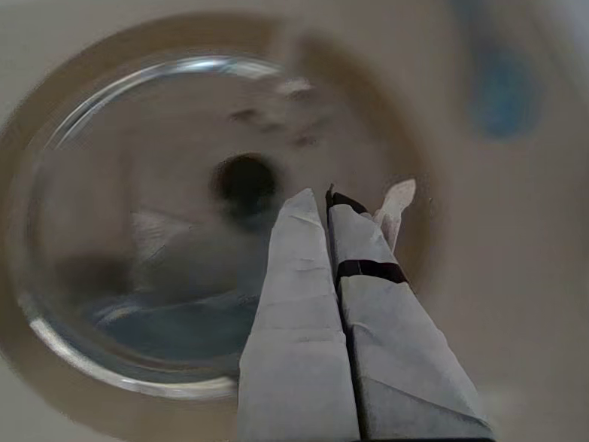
estimated 3D distance, the spot at (221, 179) to the spot at (5, 80) = 7.4 inches
distance from the spot at (70, 317) to the spot at (56, 297) = 0.7 inches
camera depth of the spot at (221, 179) = 13.7 inches
the spot at (442, 152) → the spot at (406, 5) length = 5.3 inches
depth reading for the spot at (5, 80) = 14.6 inches
depth reading for the spot at (406, 5) = 16.0 inches
